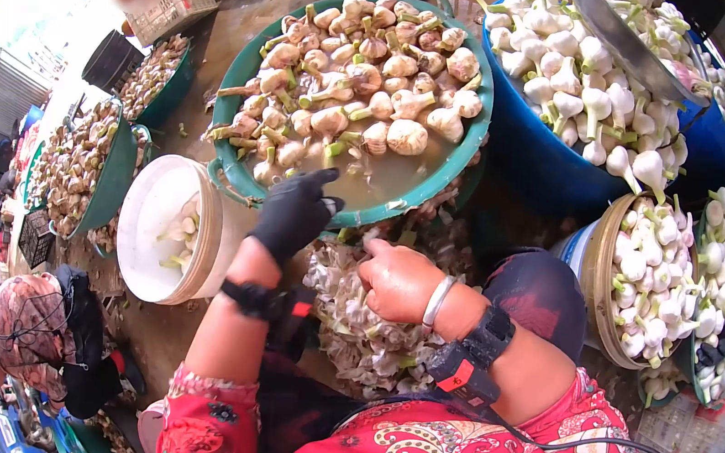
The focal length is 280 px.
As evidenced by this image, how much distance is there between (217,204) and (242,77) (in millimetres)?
288

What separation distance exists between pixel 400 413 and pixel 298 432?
14.3 cm

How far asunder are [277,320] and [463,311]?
0.196m

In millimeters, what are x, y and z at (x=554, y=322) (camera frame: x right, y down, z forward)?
(199, 100, 229)

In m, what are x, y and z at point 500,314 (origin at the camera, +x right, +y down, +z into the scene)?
(0.123, 0.079, 0.221)

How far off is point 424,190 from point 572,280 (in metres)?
0.237

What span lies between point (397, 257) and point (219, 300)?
0.191 meters

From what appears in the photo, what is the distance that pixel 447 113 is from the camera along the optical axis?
1.293 feet

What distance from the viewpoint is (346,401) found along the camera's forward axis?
39.3cm

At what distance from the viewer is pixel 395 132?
0.414 metres

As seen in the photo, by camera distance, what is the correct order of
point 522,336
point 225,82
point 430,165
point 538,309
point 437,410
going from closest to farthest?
point 522,336 < point 538,309 < point 437,410 < point 430,165 < point 225,82

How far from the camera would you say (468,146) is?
0.388 metres

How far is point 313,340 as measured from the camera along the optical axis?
0.653 m

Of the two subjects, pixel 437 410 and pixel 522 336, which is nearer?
pixel 522 336

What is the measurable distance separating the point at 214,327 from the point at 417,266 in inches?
8.40

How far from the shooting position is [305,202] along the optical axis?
307 mm

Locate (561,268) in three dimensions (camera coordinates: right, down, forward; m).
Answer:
(0.227, 0.048, 0.260)

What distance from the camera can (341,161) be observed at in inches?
17.41

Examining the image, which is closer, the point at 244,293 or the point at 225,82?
the point at 244,293

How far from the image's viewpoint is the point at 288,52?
0.469m

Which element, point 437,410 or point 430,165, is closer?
point 437,410

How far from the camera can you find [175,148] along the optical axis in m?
0.988

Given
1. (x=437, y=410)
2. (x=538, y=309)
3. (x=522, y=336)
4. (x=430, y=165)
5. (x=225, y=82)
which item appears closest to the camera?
(x=522, y=336)
